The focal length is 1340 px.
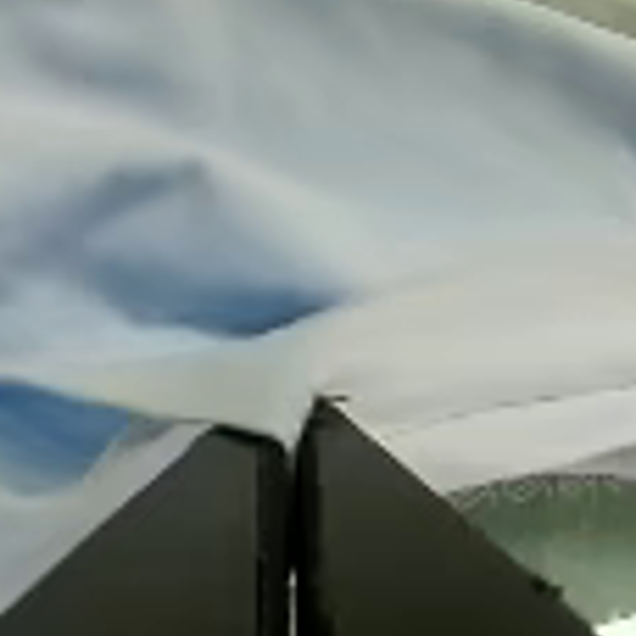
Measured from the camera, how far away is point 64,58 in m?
0.277

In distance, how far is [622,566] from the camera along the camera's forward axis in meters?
0.529

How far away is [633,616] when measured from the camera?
0.542 m

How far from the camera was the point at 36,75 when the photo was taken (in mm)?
274

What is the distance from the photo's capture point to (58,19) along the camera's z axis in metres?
0.274
